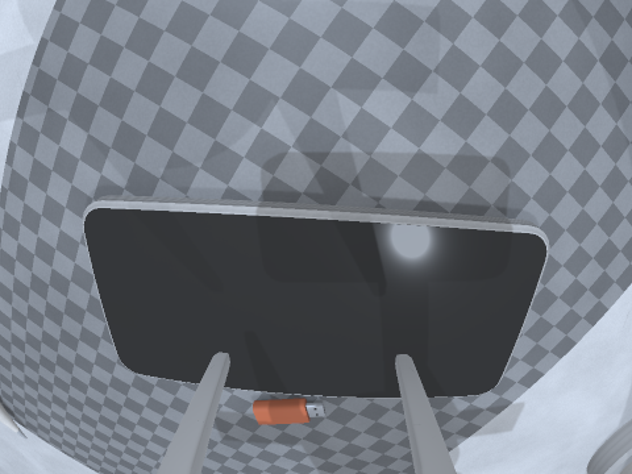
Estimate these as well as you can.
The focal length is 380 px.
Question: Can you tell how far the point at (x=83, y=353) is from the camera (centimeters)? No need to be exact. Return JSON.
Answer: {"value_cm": 15}

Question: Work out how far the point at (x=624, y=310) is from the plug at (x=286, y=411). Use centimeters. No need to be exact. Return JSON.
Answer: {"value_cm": 15}

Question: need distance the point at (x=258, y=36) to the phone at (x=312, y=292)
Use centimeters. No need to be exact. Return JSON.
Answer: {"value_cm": 8}

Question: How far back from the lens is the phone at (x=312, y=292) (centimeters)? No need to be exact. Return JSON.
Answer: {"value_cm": 12}

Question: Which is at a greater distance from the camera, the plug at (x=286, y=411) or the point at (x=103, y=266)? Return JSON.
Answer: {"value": "plug at (x=286, y=411)"}

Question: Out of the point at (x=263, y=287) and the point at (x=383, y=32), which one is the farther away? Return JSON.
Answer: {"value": "point at (x=263, y=287)"}

